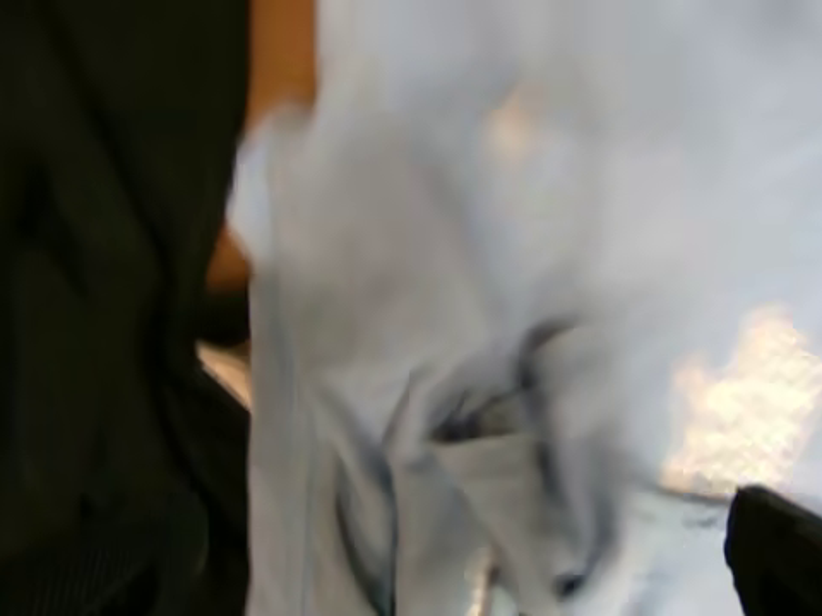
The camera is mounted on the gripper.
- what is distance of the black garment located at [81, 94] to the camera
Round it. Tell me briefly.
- Roughly 20 centimeters from the viewpoint.
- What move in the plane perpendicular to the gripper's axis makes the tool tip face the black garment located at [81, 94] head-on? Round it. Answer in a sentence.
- Adjust 14 centimeters to the left and 5 centimeters up.
